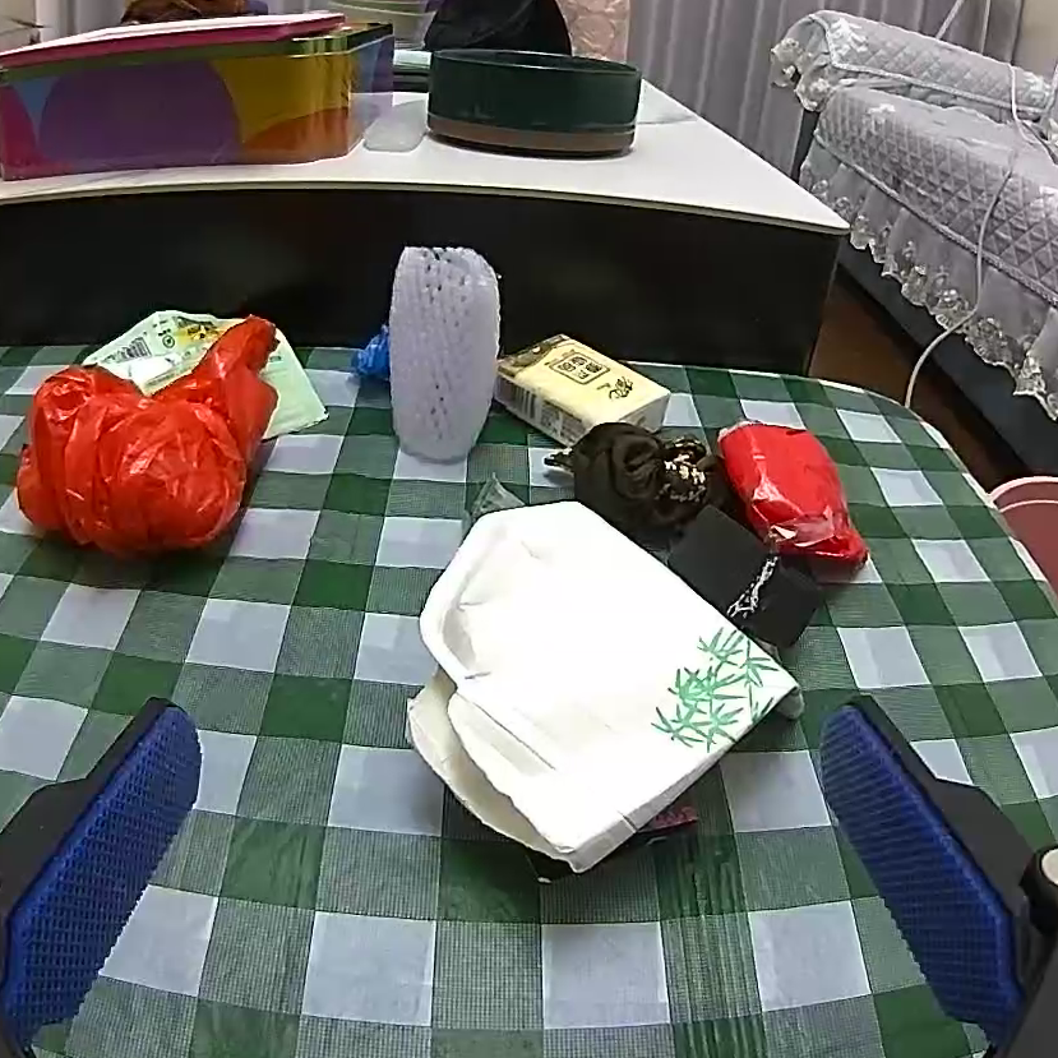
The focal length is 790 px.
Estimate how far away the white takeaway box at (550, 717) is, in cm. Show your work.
Physical size ≈ 8.3 cm
Opposite edges: (471, 813), (673, 571)
Apparent size = √((673 − 471)² + (813 − 571)²) = 315 px
Depth = focal length × physical size ÷ apparent size = 790 × 8.3 ÷ 315 = 20.8 cm
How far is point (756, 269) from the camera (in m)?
0.420
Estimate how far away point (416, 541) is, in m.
0.313
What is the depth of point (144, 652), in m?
0.250
